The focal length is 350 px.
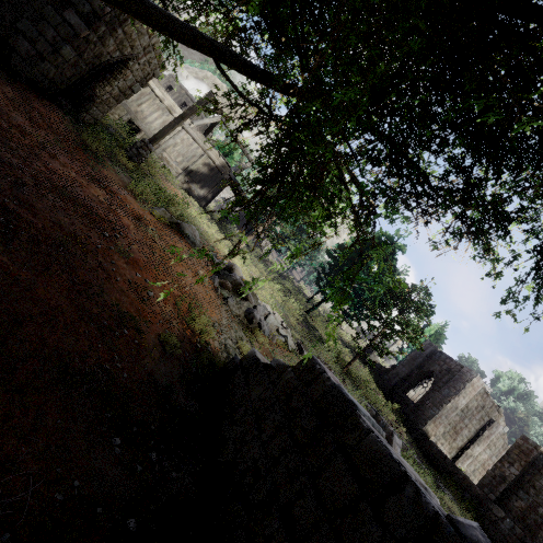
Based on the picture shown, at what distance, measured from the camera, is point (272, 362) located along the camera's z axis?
267 inches

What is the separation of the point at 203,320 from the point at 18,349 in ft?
15.7

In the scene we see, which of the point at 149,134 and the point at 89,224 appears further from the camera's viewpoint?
the point at 149,134

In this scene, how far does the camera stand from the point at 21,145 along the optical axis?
8441 mm

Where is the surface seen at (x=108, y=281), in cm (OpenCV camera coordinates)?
(-302, 19, 685)

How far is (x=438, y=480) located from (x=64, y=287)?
76.2 ft

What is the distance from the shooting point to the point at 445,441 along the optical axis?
2656 centimetres

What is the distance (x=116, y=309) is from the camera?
6.54m

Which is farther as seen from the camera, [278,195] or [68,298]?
[68,298]

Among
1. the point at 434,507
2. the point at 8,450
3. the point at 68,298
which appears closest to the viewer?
the point at 434,507

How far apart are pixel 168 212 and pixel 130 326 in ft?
23.3

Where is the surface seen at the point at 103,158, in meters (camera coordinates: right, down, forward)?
(-5.70, -3.89, 12.37)

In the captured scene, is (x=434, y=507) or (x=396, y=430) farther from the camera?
(x=396, y=430)

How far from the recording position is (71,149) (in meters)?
10.8

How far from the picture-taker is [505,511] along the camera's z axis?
19.1 m

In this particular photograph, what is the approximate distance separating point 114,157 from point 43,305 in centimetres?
982

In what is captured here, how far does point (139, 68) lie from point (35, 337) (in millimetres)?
14235

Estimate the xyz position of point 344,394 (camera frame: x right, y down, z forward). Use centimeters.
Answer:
(103, 170, 484)

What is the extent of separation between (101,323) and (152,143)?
12.0 meters

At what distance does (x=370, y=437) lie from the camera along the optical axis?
4000mm

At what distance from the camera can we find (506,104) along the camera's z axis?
251 centimetres

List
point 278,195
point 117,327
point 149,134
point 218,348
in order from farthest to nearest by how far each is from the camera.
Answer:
point 149,134 > point 218,348 > point 117,327 > point 278,195

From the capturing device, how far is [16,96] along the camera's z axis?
10.0 metres
